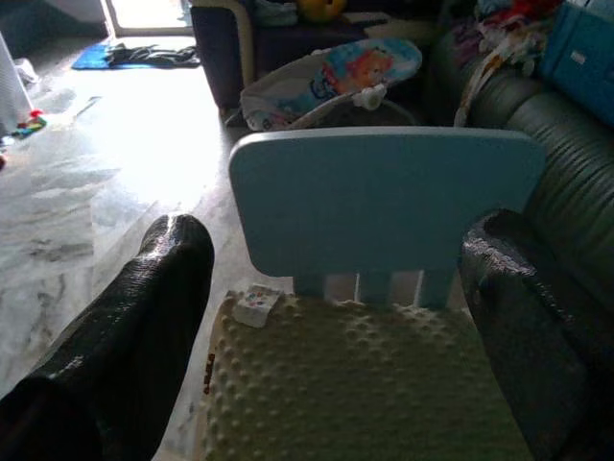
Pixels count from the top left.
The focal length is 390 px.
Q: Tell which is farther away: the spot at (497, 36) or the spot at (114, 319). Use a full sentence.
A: Comparing how far the spot at (497, 36) and the spot at (114, 319) are from the camera, the farther is the spot at (497, 36).
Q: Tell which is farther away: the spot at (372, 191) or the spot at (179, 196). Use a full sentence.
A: Comparing how far the spot at (372, 191) and the spot at (179, 196) are from the camera, the farther is the spot at (179, 196).
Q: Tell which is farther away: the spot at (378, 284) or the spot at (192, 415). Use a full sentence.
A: Comparing how far the spot at (378, 284) and the spot at (192, 415) are from the camera, the farther is the spot at (192, 415).
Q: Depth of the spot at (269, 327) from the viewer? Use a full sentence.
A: The range from the camera to the spot at (269, 327) is 481 millimetres.
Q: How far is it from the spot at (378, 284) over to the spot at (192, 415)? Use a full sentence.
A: From the spot at (378, 284) to the spot at (192, 415) it is 531 millimetres.
